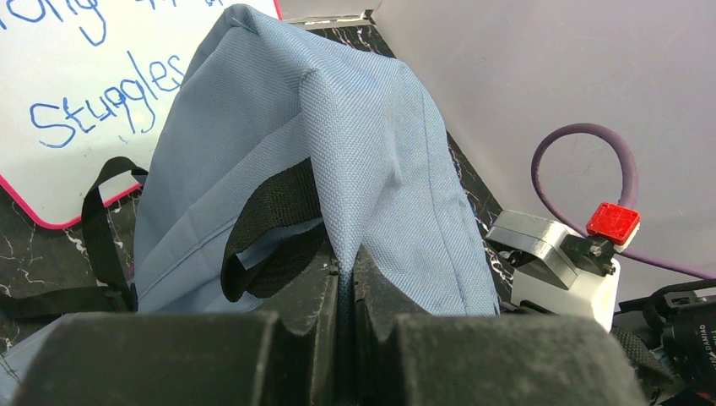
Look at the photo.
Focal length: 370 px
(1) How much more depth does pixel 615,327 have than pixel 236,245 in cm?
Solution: 9.1 cm.
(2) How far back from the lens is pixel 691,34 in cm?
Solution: 51.3 cm.
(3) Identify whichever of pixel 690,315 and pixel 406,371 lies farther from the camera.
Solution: Pixel 690,315.
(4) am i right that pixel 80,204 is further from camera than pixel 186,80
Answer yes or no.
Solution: Yes.
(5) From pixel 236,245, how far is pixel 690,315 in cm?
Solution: 28.4 cm.
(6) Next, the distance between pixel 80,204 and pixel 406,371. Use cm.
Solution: 51.6 cm.
